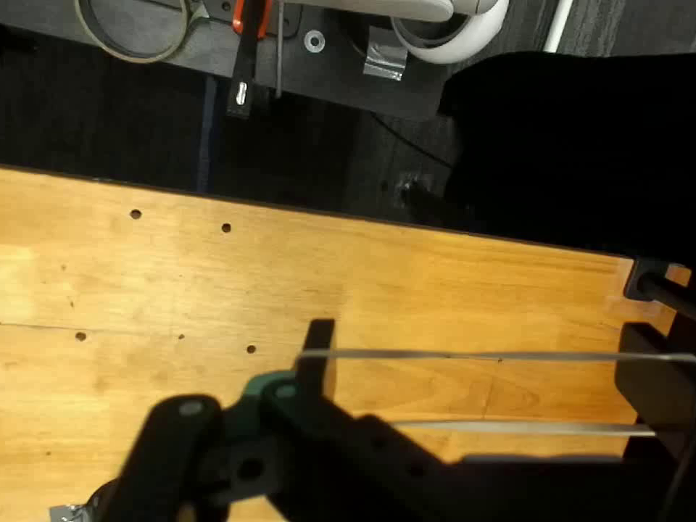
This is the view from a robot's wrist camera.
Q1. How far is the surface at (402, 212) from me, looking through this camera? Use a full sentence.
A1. The depth of the surface at (402, 212) is 136.4 cm.

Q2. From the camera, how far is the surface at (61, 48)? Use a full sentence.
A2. The z-distance from the camera to the surface at (61, 48) is 113.3 cm.

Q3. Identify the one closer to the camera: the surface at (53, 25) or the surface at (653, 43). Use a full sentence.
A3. Comparing the surface at (53, 25) with the surface at (653, 43), the nearer to the camera is the surface at (53, 25).

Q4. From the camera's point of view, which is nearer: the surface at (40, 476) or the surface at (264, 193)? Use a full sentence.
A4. Between the surface at (40, 476) and the surface at (264, 193), the one closer to the camera is the surface at (40, 476).

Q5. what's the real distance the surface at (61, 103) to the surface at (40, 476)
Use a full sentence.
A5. The vector from the surface at (61, 103) to the surface at (40, 476) has a length of 87.1 cm.

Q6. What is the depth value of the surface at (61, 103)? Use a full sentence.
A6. In this image, the depth of the surface at (61, 103) is roughly 116.6 cm.

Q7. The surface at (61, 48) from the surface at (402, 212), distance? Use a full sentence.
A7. distance from the surface at (61, 48) to the surface at (402, 212) is roughly 82.3 cm

